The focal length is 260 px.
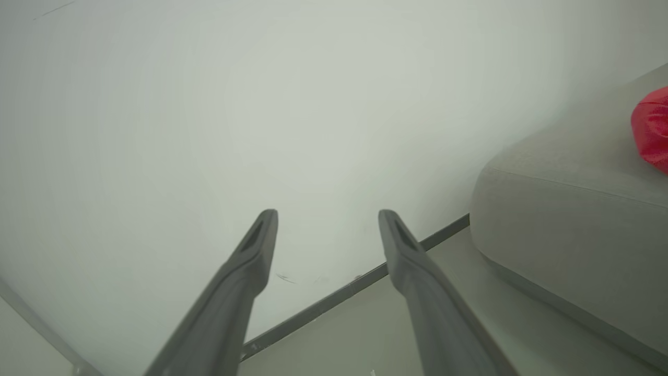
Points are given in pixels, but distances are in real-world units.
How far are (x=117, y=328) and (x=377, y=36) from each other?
88.7 centimetres

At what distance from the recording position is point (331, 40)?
562 mm

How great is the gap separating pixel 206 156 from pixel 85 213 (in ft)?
0.809

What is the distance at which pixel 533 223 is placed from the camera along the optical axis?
0.465m

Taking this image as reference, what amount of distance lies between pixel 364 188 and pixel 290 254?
0.850 feet

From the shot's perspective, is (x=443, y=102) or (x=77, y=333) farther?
(x=443, y=102)

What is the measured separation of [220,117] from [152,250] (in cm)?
31.4

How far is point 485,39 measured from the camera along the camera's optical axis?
71.6cm

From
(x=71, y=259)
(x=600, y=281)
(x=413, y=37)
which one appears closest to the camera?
(x=600, y=281)

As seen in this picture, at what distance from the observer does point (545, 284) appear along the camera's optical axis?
488 mm

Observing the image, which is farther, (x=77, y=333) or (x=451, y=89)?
(x=451, y=89)

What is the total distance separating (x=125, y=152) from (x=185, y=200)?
141 millimetres

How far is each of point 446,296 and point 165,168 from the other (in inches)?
22.55

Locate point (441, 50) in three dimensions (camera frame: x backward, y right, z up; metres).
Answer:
(-0.672, 0.291, 0.371)

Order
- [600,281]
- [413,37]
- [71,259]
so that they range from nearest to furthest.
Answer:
[600,281] < [71,259] < [413,37]

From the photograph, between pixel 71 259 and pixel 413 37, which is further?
pixel 413 37

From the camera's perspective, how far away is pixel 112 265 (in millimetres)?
503

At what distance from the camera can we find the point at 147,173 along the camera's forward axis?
1.613 ft

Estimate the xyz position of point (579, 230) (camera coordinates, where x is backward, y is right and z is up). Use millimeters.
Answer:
(-394, 395, -69)

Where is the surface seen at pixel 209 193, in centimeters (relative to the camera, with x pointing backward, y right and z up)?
(-54.5, -26.9, -1.3)

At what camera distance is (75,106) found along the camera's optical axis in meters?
0.419

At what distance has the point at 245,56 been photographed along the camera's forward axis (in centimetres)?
50.5

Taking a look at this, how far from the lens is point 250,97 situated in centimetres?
52.9
